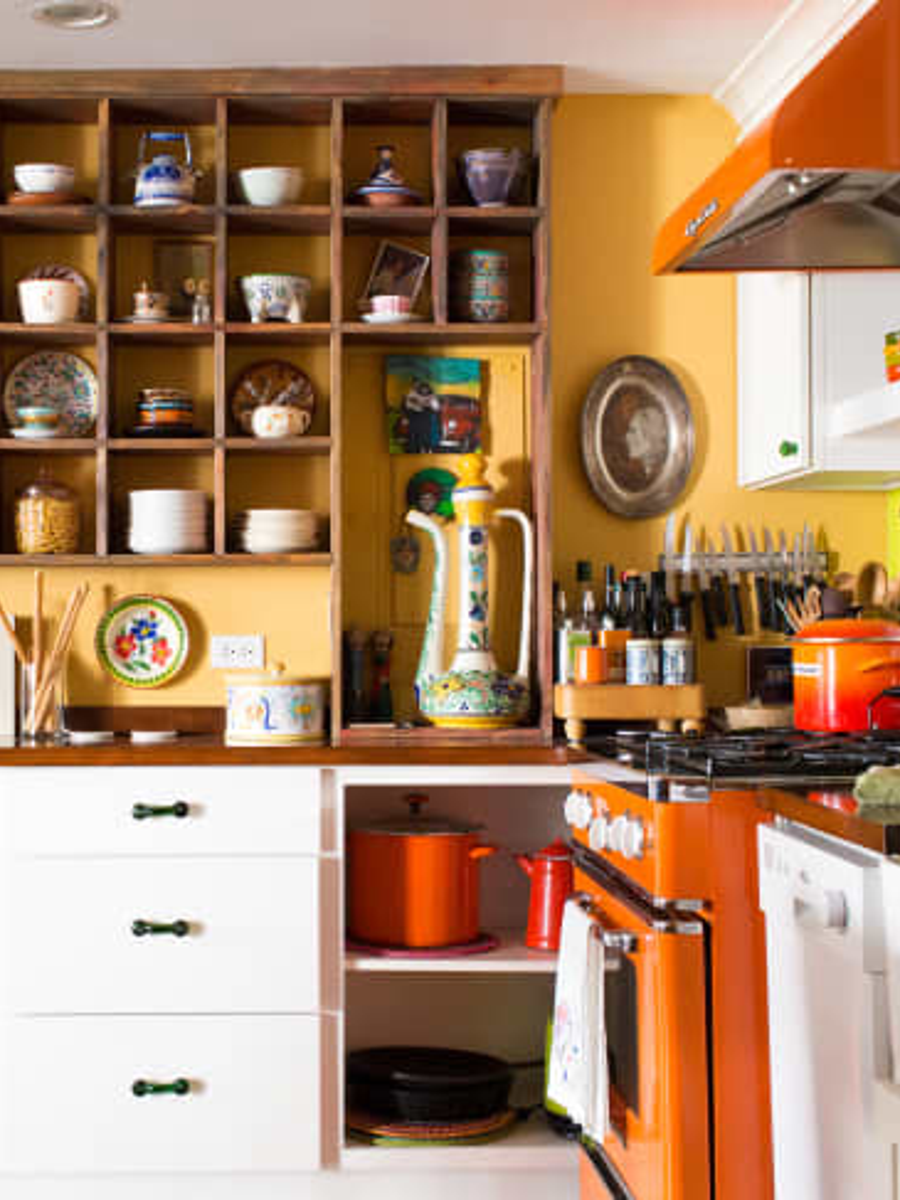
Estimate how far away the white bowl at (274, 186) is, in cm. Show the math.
Edges: (238, 181), (303, 181)
Real size ≈ 15.3 cm
Apparent size = 303 − 238 = 65 px
Focal length ≈ 1480 px
Depth = focal length × real size / apparent size = 1480 × 15.3 / 65 = 348.4 cm
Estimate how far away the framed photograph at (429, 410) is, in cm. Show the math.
Edges: (385, 404), (485, 404)
Real size ≈ 24.9 cm
Apparent size = 485 − 385 = 100 px
Depth = focal length × real size / apparent size = 1480 × 24.9 / 100 = 368.5 cm
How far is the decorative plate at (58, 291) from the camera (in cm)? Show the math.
Edges: (17, 294), (91, 294)
Real size ≈ 18.4 cm
Apparent size = 91 − 17 = 74 px
Depth = focal length × real size / apparent size = 1480 × 18.4 / 74 = 368.0 cm
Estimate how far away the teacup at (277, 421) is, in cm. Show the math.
Edges: (249, 421), (311, 421)
Real size ≈ 14.5 cm
Apparent size = 311 − 249 = 62 px
Depth = focal length × real size / apparent size = 1480 × 14.5 / 62 = 346.1 cm
